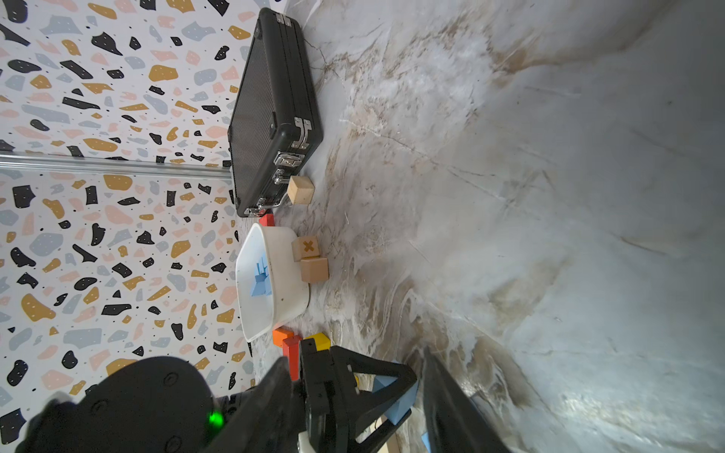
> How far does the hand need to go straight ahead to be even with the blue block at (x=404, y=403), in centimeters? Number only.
7.4
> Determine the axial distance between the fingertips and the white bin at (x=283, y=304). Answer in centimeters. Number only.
22.3
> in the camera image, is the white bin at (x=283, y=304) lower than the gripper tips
No
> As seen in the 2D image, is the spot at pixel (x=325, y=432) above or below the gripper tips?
Below
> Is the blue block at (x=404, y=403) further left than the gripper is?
No
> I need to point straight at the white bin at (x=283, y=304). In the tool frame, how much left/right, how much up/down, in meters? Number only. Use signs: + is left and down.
(+0.111, +0.178)
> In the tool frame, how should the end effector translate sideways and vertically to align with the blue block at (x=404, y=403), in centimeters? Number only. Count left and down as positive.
(-4.1, +14.5)
